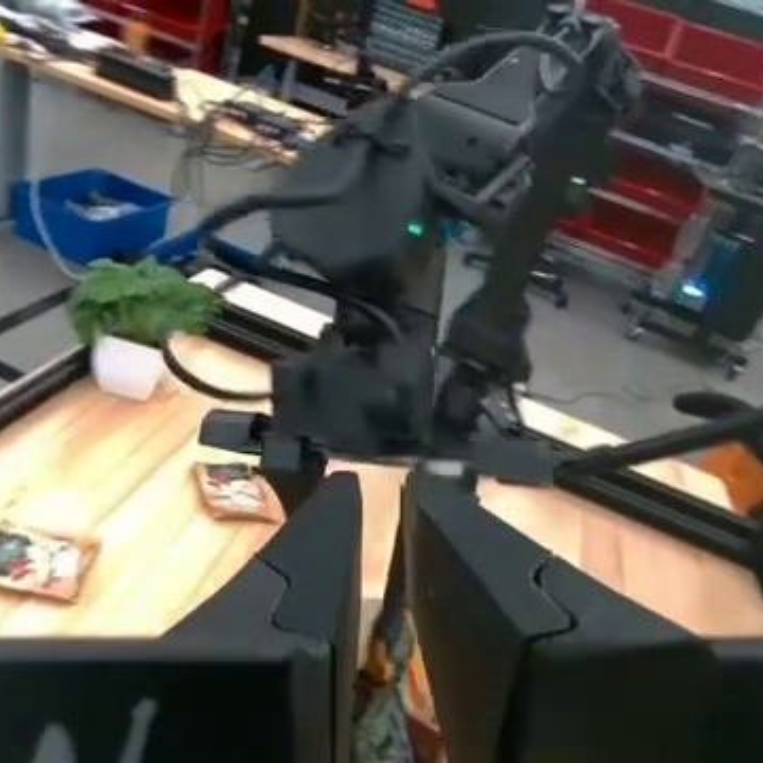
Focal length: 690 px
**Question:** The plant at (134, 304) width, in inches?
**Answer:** 3.1

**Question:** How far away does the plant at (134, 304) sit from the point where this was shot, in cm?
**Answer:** 62.9

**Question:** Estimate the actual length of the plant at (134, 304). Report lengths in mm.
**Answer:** 137

